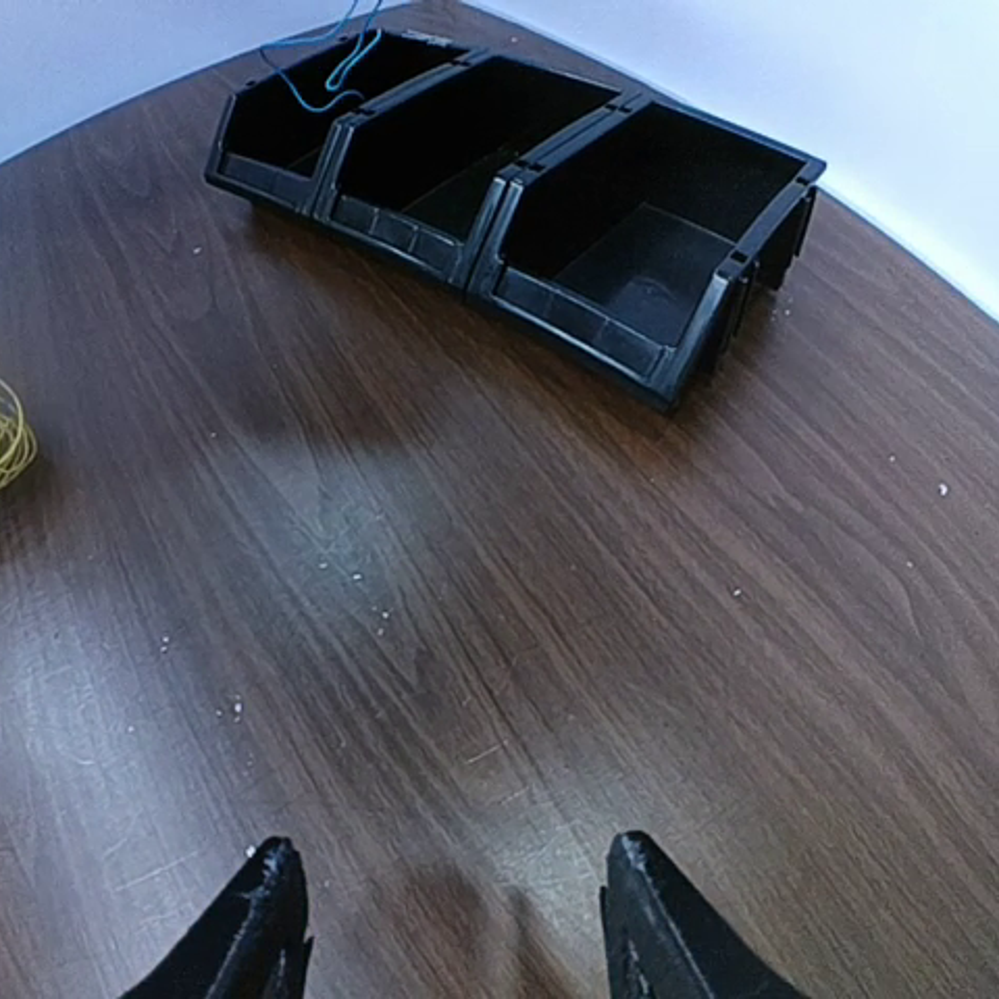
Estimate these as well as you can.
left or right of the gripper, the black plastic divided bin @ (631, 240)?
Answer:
Right
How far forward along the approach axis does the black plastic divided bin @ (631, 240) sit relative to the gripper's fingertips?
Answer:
373 mm
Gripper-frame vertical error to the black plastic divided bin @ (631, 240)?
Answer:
Up: 68 mm
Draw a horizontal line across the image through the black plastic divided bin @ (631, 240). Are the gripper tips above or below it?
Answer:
Below
